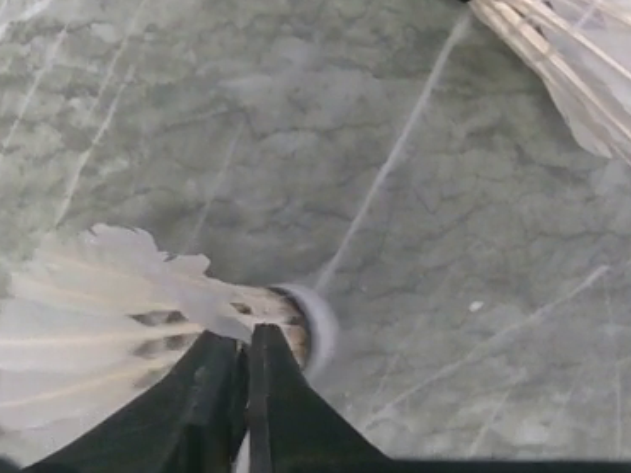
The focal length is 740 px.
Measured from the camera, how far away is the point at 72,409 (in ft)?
0.632

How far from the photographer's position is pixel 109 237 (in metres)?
0.194

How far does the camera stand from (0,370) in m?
0.192

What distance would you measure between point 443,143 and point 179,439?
0.152 m

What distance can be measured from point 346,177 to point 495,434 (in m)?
0.101

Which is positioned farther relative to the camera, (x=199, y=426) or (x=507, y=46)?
(x=507, y=46)

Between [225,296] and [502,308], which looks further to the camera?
[502,308]

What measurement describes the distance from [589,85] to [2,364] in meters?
0.168

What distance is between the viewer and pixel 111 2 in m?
0.183

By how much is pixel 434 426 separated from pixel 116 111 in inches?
5.39

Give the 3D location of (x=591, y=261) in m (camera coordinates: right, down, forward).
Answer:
(0.088, 0.008, 0.241)

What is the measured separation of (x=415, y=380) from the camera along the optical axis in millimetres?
231

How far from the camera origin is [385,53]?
0.680ft

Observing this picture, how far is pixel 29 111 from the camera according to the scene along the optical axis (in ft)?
0.598

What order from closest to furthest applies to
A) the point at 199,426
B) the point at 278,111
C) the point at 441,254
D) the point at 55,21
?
the point at 199,426 < the point at 55,21 < the point at 278,111 < the point at 441,254

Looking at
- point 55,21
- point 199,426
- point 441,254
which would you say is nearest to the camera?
point 199,426

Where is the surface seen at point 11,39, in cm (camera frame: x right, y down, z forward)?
(-7.5, -4.8, 17.8)

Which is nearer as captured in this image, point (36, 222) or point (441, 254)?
point (36, 222)

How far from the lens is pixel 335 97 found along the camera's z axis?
0.674 ft

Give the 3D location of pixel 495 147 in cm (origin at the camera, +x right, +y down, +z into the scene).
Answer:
(5.3, -2.6, 22.3)

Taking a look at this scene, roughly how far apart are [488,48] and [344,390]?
109 millimetres

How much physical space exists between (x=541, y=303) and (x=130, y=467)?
0.187 m

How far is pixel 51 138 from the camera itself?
185 millimetres
